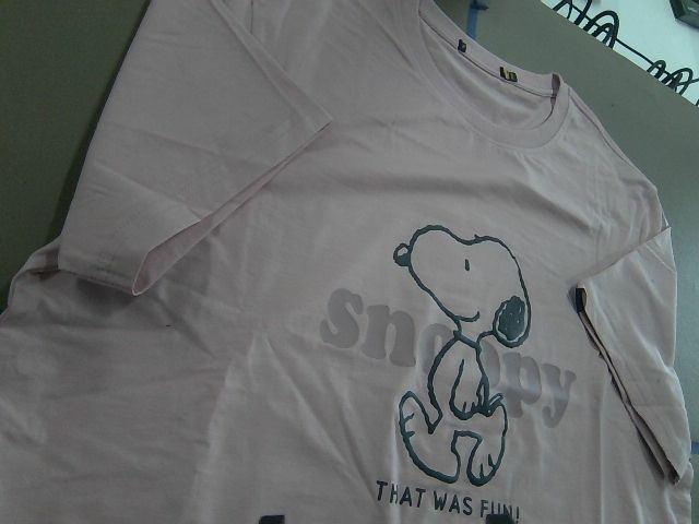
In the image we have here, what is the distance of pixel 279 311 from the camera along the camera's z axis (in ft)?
0.930

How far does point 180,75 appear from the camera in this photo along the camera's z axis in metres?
0.294

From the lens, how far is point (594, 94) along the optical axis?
0.505 metres

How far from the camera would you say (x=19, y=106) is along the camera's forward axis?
0.816ft

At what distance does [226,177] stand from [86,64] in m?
0.092

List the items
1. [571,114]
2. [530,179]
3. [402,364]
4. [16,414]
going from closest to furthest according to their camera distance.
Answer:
1. [16,414]
2. [402,364]
3. [530,179]
4. [571,114]

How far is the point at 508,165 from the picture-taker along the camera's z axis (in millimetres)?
412

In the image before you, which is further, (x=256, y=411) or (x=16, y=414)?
(x=256, y=411)

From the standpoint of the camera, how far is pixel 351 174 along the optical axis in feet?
1.095

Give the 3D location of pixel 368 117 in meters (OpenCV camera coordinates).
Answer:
(0.013, -0.103, 0.354)

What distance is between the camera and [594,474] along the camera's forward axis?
36.5 centimetres

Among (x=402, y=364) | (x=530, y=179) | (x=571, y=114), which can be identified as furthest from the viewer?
(x=571, y=114)

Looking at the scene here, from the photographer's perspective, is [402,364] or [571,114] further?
[571,114]

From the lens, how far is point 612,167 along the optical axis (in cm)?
48.3

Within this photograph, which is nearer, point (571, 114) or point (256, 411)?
point (256, 411)

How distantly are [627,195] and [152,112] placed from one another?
1.394 feet

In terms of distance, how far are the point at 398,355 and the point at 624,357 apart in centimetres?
21.6

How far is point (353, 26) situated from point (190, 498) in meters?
0.322

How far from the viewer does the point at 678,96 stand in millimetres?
594

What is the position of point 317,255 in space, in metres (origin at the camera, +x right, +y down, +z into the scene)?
(-0.020, -0.005, 0.305)

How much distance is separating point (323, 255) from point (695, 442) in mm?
374

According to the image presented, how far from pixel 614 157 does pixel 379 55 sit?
0.265 meters

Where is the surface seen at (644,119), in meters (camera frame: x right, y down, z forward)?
(0.315, -0.155, 0.540)
